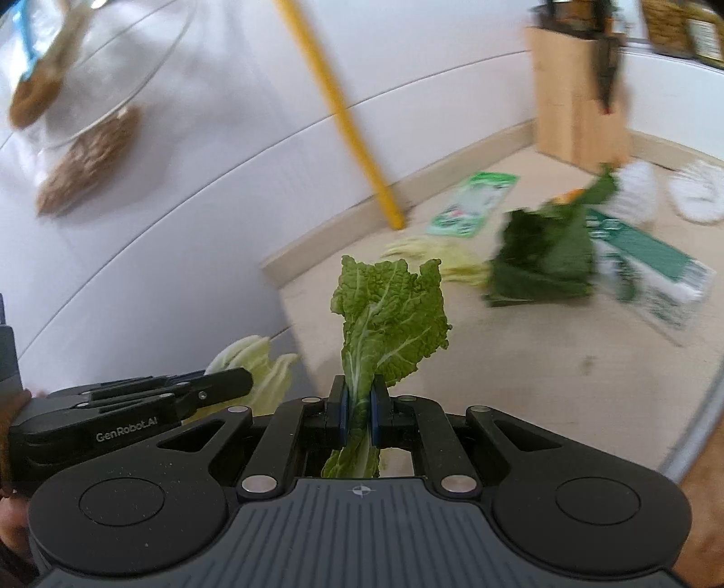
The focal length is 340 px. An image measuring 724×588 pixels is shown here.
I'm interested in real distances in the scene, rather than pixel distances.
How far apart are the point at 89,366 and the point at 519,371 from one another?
58.5cm

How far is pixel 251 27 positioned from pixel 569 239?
0.41m

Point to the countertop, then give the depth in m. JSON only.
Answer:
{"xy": [520, 362], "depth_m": 0.238}

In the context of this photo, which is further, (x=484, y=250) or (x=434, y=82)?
(x=434, y=82)

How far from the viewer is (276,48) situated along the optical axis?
1.019 ft

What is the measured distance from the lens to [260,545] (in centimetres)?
3.9

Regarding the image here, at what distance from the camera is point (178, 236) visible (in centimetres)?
38.5

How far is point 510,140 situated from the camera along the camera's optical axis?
1.584ft

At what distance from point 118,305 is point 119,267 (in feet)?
0.20

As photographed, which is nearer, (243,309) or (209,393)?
(209,393)

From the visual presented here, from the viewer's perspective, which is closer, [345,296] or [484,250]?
[345,296]

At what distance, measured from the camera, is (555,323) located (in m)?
0.25

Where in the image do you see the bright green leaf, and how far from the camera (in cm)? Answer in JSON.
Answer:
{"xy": [388, 316], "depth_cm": 14.7}

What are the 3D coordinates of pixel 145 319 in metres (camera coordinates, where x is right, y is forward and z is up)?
(-0.315, 0.416, -0.022)

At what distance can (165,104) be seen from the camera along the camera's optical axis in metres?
0.29

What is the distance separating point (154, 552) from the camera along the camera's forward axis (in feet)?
0.11

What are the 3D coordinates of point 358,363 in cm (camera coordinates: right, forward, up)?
(-0.2, 13.0, -2.3)

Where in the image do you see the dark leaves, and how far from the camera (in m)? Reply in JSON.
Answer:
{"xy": [543, 258], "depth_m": 0.250}

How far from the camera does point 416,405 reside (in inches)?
3.66

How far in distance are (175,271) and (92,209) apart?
149 millimetres
